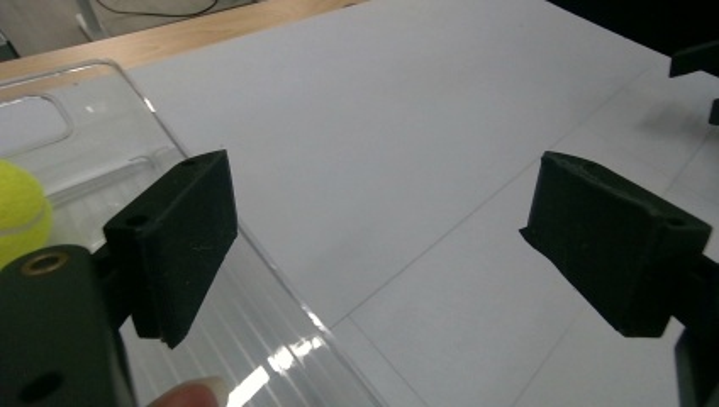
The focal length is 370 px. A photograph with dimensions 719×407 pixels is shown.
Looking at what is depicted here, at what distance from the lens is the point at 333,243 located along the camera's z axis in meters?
0.233

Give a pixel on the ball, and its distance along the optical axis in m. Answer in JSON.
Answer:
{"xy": [21, 216], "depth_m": 0.182}

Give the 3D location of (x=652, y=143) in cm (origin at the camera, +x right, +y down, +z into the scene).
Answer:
(28.9, -5.9, 35.8)

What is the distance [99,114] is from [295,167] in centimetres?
16.5

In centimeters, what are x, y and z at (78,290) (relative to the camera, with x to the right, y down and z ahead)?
(-4.5, 1.4, 5.8)

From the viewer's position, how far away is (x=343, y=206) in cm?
25.4

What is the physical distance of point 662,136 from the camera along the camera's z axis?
0.367 m

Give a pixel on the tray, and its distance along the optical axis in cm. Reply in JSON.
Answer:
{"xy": [94, 144], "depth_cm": 26.8}

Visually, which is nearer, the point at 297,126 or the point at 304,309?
the point at 304,309

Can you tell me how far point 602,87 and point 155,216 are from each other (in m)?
0.488

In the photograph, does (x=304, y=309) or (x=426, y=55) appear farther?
(x=426, y=55)

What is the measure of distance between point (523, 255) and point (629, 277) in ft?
0.617

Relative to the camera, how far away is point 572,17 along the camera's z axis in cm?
53.9

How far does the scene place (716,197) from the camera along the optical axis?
0.317 metres

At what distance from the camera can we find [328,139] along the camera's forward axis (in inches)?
11.63

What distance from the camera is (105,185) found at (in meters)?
0.246

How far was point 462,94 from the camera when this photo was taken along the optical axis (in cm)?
36.5

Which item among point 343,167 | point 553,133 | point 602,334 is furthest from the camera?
point 553,133

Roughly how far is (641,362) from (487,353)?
95mm
